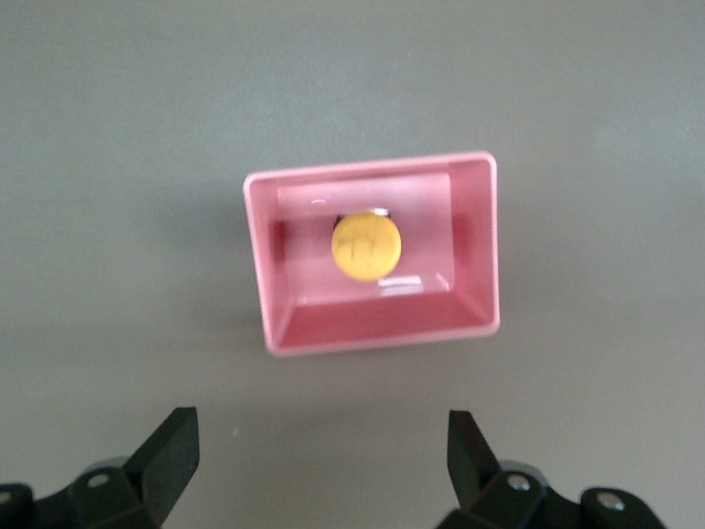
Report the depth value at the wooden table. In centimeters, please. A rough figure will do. No wooden table in view, so I can't say.
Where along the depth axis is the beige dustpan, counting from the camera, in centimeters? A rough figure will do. There isn't a beige dustpan in this view.
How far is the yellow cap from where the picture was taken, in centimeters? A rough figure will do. The yellow cap sits about 23 centimetres away.
